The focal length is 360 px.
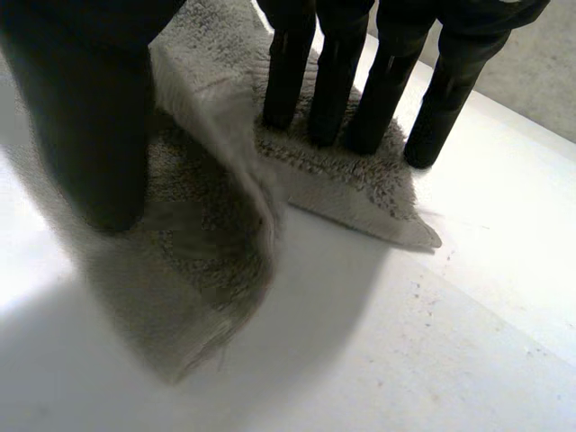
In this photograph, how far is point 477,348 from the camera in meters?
0.277

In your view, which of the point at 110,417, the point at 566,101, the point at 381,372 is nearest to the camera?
the point at 110,417

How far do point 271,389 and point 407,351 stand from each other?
10.7 cm

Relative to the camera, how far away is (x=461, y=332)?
0.927ft

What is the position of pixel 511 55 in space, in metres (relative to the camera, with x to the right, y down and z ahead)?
(0.348, -0.242, 0.539)

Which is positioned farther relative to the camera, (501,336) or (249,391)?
(501,336)

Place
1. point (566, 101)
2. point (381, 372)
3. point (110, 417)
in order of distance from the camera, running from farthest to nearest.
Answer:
point (566, 101) → point (381, 372) → point (110, 417)

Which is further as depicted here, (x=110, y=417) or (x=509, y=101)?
(x=509, y=101)

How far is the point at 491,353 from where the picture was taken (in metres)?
0.278

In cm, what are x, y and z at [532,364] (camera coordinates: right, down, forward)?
(19.7, 12.0, 27.9)

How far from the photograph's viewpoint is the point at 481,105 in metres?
0.511

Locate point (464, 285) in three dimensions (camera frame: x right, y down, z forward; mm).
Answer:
(157, 64, 309)

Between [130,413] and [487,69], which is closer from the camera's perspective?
[130,413]

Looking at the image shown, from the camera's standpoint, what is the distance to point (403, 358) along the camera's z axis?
262mm

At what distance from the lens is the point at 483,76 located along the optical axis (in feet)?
1.863

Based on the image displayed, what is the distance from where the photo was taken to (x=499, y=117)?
0.500m

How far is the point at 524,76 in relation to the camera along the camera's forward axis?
0.542 metres

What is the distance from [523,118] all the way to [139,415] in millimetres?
614

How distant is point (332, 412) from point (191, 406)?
3.61 inches

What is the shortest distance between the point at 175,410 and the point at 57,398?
69 millimetres

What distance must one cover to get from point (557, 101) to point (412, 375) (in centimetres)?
51.4

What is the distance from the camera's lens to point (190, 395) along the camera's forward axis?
0.223m

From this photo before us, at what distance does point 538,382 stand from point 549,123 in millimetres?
445
